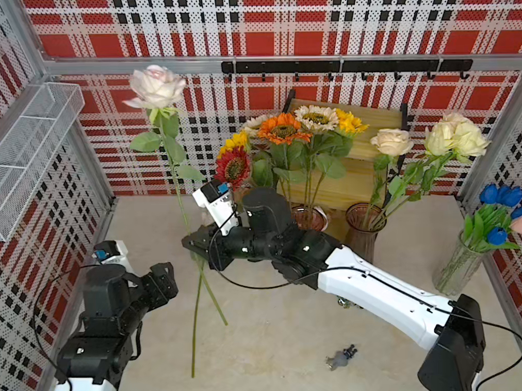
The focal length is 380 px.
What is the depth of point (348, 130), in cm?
77.2
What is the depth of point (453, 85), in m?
0.988
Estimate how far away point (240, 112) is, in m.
1.053
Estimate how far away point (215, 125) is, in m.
1.087
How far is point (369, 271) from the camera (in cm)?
53.6
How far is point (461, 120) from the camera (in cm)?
74.3
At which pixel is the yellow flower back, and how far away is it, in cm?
(240, 138), 75.4 cm
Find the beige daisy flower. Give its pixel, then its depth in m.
(321, 121), 0.749 m
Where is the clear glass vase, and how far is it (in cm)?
(466, 263), 90.3 cm
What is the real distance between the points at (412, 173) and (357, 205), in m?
0.186
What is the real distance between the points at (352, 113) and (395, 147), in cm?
11.9
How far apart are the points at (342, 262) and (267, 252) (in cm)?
11.7
